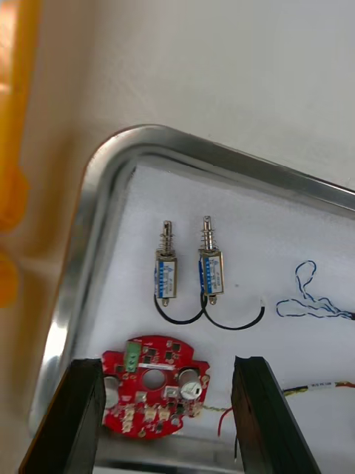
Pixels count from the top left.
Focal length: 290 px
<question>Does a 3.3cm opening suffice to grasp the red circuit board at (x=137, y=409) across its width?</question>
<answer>No</answer>
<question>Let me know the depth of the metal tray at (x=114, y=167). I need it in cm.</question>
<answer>Its depth is about 16.7cm.</answer>
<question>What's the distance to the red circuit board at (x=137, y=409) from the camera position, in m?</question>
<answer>It's about 0.231m away.</answer>
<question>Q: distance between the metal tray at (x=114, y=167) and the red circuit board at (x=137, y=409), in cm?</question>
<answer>approx 19.1cm</answer>
